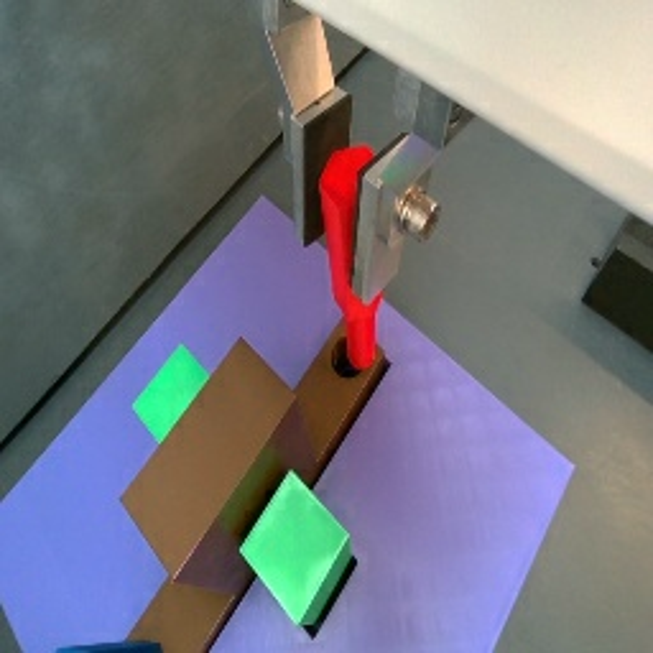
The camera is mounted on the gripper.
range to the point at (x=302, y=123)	12.5 centimeters
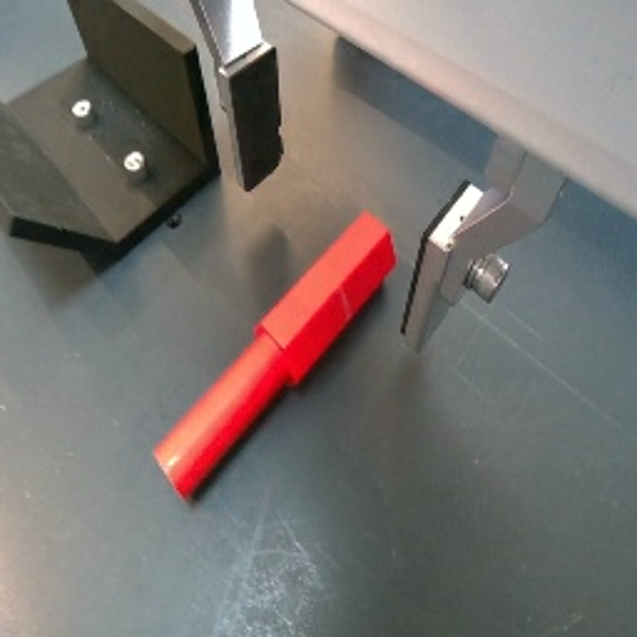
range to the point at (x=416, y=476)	12.7 centimeters
